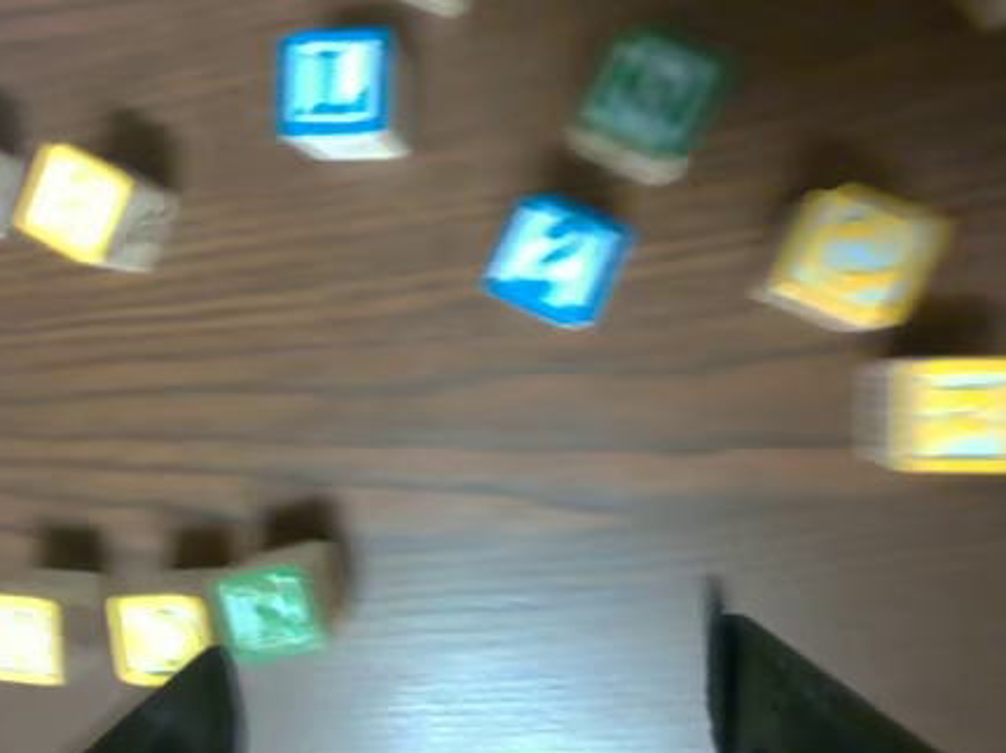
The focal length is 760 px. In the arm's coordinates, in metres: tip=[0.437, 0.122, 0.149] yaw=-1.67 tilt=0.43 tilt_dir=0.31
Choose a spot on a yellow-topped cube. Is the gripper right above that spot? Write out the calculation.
Yellow-topped cube: pixel (866, 244)
Spot straight below the gripper: (543, 504)
Gap right in the picture ≈ 0.087 m
Gap up in the picture ≈ 0.076 m
Picture right, in the arm's axes = (cos(yaw), sin(yaw)) = (cos(-1.67), sin(-1.67)) = (-0.099, -0.995)
Picture up, in the arm's axes = (-sin(yaw), cos(yaw)) = (0.995, -0.099)
Move = gap right * picture right + gap up * picture up = 0.087 * (-0.099, -0.995) + 0.076 * (0.995, -0.099) = (0.067, -0.094) m
Target = tip + move = (0.437, 0.122) + (0.067, -0.094) = (0.504, 0.028) m
Distance to move = sqrt(0.067^2 + (-0.094)^2) = 0.115 m
Lined up (within 0.02 m)? 0.115 >= 0.02, so no
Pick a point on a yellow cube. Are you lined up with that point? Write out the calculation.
Yellow cube: pixel (12, 620)
Spot straight below the gripper: (543, 504)
Gap right in the picture ≈ -0.176 m
Gap up in the picture ≈ -0.042 m
Picture right, in the arm's axes = (cos(yaw), sin(yaw)) = (cos(-1.67), sin(-1.67)) = (-0.099, -0.995)
Picture up, in the arm's axes = (-sin(yaw), cos(yaw)) = (0.995, -0.099)
Move = gap right * picture right + gap up * picture up = -0.176 * (-0.099, -0.995) + (-0.042) * (0.995, -0.099) = (-0.024, 0.179) m
Target = tip + move = (0.437, 0.122) + (-0.024, 0.179) = (0.413, 0.301) m
Distance to move = sqrt((-0.024)^2 + 0.179^2) = 0.181 m
Lined up (within 0.02 m)? 0.181 >= 0.02, so no
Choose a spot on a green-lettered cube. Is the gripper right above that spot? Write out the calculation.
Green-lettered cube: pixel (658, 92)
Spot straight below the gripper: (543, 504)
Gap right in the picture ≈ 0.033 m
Gap up in the picture ≈ 0.118 m
Picture right, in the arm's axes = (cos(yaw), sin(yaw)) = (cos(-1.67), sin(-1.67)) = (-0.099, -0.995)
Picture up, in the arm's axes = (-sin(yaw), cos(yaw)) = (0.995, -0.099)
Move = gap right * picture right + gap up * picture up = 0.033 * (-0.099, -0.995) + 0.118 * (0.995, -0.099) = (0.114, -0.045) m
Target = tip + move = (0.437, 0.122) + (0.114, -0.045) = (0.551, 0.077) m
Distance to move = sqrt(0.114^2 + (-0.045)^2) = 0.123 m
Lined up (within 0.02 m)? 0.123 >= 0.02, so no
